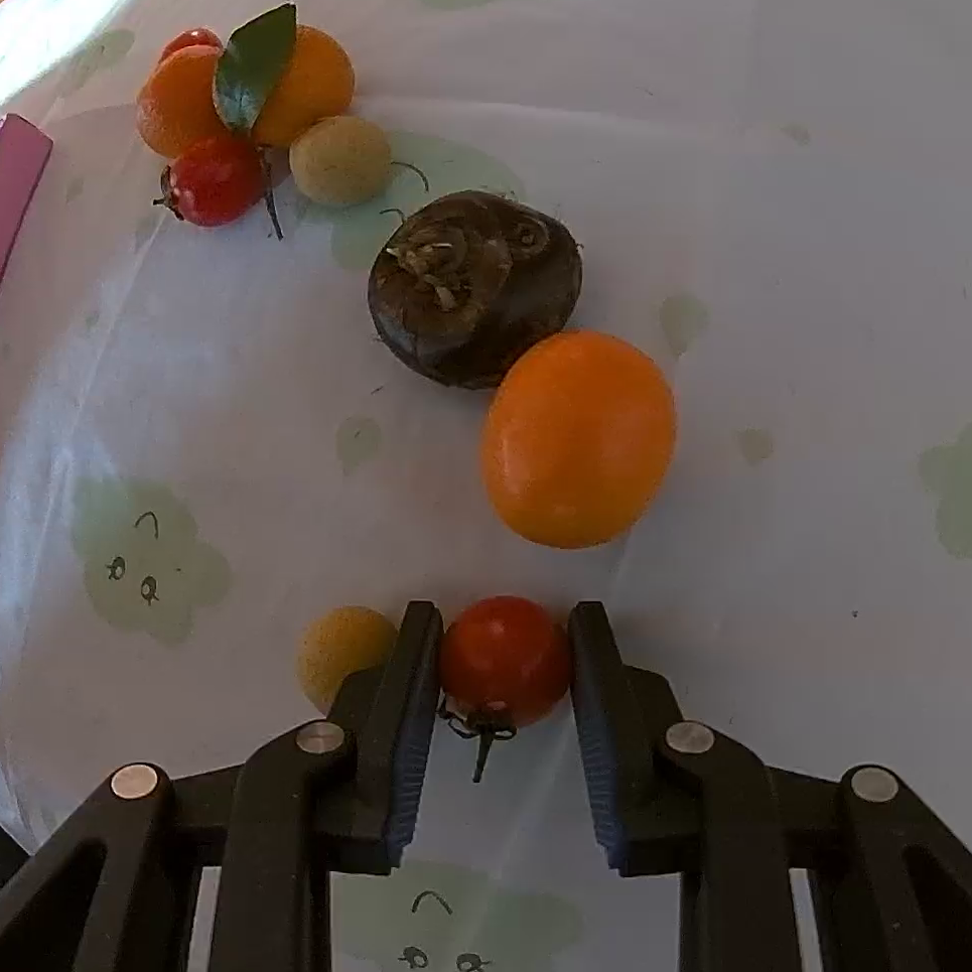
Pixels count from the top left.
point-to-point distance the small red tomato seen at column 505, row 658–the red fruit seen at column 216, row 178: 5.7 in
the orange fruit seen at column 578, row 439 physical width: 1.3 in
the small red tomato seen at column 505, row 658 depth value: 4.1 in
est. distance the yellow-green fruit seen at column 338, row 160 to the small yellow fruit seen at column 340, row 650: 4.5 in
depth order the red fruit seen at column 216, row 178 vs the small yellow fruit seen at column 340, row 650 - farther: the red fruit
